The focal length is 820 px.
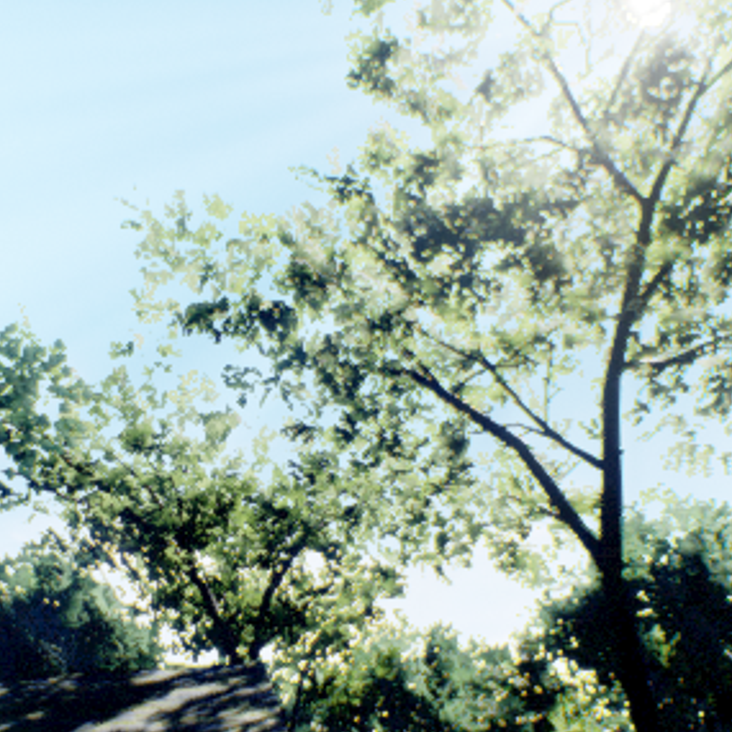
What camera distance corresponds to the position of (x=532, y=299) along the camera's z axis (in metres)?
22.7

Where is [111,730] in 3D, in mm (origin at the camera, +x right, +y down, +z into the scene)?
(-3090, 4439, 9126)

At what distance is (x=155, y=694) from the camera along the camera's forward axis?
35.6 ft

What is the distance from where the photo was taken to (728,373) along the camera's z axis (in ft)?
80.2

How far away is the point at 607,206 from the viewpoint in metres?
22.6

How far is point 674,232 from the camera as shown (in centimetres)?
2268

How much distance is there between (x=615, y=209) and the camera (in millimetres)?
21754

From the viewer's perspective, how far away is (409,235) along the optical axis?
22.8 metres

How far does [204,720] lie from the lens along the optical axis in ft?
31.4

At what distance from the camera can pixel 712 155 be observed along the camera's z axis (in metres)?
22.2
